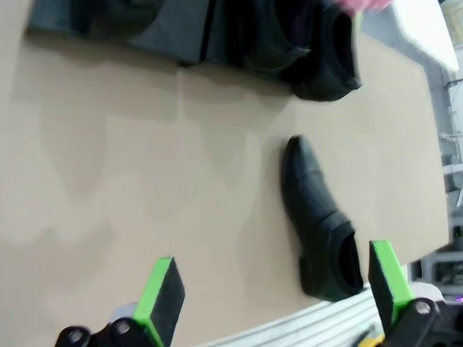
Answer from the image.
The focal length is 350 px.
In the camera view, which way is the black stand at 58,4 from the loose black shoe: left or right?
left
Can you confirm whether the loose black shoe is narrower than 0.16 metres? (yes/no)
Yes
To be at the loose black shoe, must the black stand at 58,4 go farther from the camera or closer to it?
farther
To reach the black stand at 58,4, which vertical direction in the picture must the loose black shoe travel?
up
